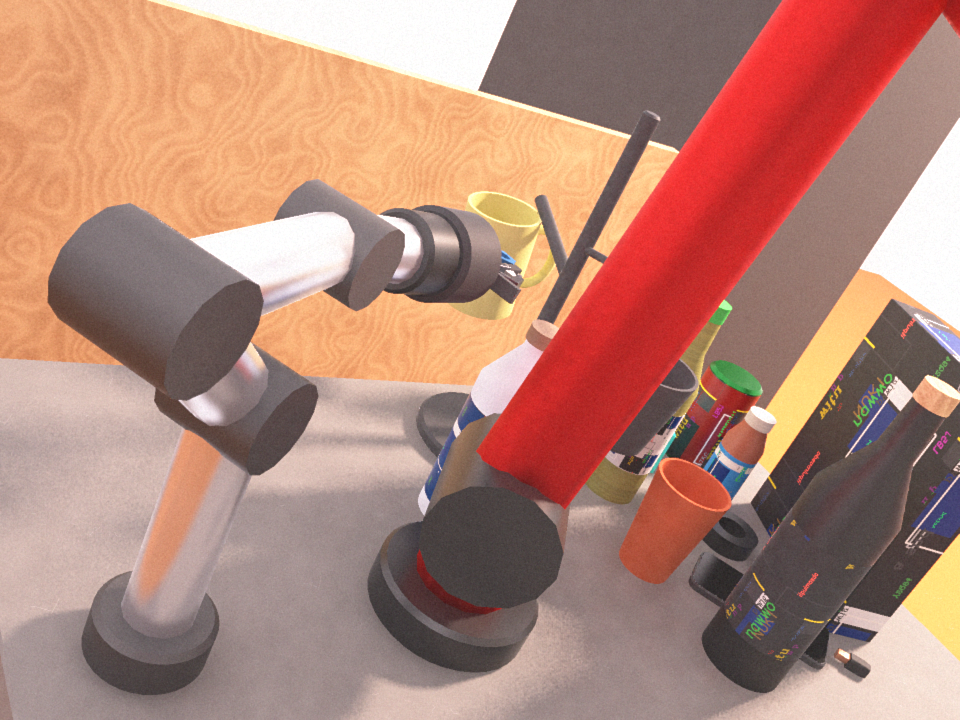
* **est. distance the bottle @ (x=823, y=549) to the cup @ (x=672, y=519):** 14.0 centimetres
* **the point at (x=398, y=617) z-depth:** 71.2 centimetres
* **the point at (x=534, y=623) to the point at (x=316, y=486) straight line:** 21.8 centimetres
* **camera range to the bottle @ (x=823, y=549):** 78.3 centimetres
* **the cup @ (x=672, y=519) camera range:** 88.0 centimetres
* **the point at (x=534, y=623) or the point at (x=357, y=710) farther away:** The point at (x=534, y=623)
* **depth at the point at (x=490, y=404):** 80.3 centimetres
